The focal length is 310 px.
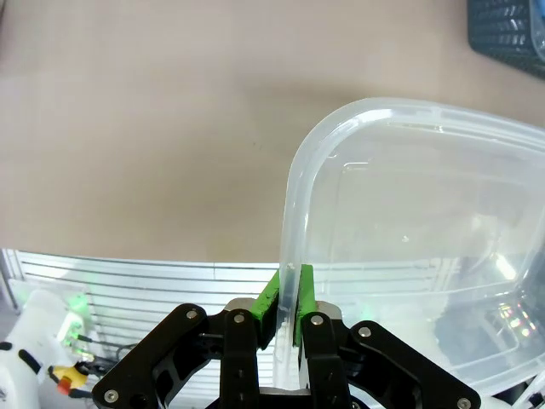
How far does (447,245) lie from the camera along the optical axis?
22.9 cm

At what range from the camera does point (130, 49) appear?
11.41 inches

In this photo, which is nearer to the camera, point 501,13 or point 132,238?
point 501,13

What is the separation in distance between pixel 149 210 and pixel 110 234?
7.2 centimetres

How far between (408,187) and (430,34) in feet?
0.797

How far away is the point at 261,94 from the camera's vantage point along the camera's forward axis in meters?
0.324

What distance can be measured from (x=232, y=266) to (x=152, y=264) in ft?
0.504

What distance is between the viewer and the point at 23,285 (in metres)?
0.551

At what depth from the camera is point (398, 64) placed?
319 millimetres

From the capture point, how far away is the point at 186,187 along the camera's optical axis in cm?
35.7

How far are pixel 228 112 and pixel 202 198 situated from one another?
0.350 feet

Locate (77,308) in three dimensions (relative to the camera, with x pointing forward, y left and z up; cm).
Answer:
(57.4, 44.0, -22.5)

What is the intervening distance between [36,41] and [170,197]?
28.2cm

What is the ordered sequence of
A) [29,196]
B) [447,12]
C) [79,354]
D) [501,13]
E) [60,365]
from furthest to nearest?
[79,354], [60,365], [29,196], [447,12], [501,13]

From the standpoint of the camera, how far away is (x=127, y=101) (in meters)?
0.312

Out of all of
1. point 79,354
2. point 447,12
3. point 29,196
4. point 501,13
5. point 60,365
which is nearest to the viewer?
point 501,13

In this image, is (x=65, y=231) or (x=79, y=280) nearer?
(x=65, y=231)

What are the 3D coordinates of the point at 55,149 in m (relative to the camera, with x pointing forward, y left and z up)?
(0.321, 0.277, 0.076)

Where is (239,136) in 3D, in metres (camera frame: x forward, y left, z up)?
(0.340, 0.037, 0.081)

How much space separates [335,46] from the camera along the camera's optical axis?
12.14 inches

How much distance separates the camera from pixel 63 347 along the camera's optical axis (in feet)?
1.691

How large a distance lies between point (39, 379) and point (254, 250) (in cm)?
52.1

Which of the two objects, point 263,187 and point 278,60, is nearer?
point 278,60
